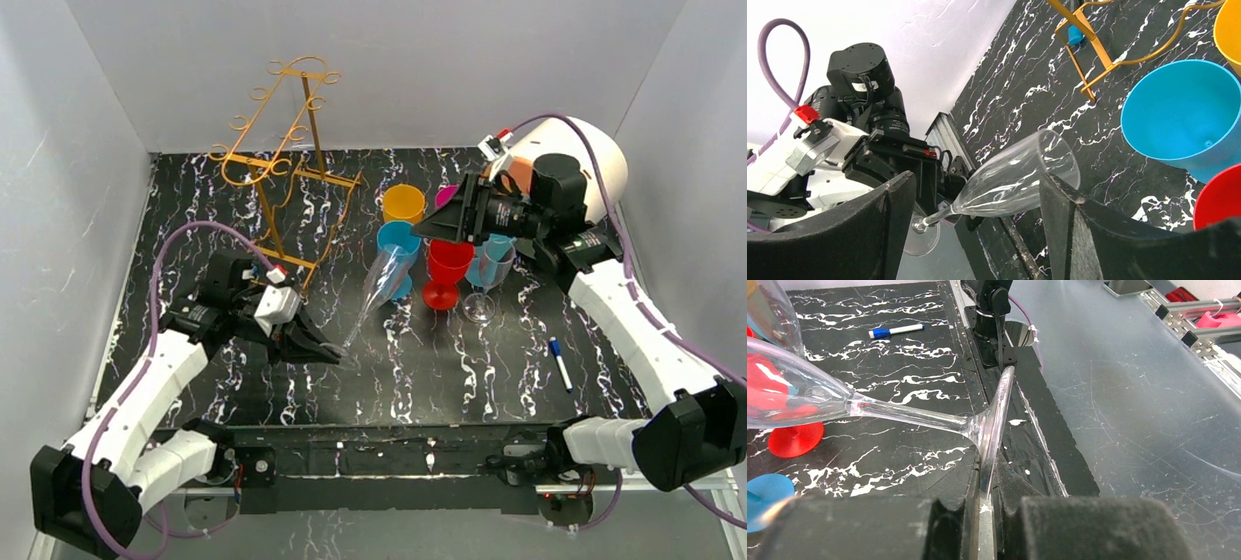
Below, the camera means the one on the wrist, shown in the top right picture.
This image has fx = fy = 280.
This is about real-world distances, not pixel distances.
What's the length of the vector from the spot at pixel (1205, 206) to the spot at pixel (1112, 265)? Approximately 18.4 cm
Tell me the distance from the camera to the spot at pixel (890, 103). Approximately 38.3 cm
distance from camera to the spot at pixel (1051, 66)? Approximately 57.5 cm
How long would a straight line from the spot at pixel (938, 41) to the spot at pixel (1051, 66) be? Approximately 33.3 cm
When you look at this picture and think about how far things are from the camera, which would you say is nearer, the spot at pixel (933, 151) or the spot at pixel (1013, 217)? The spot at pixel (933, 151)
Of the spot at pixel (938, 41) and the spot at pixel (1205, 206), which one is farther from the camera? The spot at pixel (938, 41)
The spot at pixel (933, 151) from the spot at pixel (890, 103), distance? Approximately 8.9 cm
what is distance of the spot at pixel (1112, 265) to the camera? Approximately 6.4 cm
